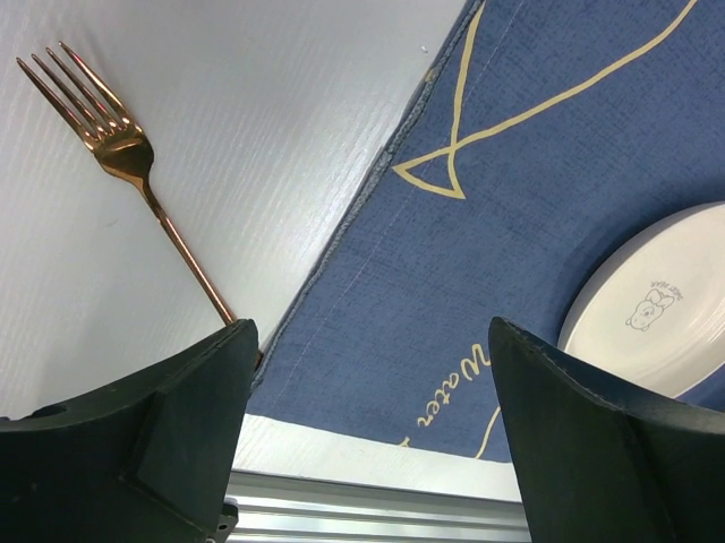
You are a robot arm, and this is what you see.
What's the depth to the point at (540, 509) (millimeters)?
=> 102
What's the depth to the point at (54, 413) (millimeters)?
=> 72
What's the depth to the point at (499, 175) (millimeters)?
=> 248
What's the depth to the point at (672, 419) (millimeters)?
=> 66
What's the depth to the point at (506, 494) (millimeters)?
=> 462
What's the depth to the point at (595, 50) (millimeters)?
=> 224
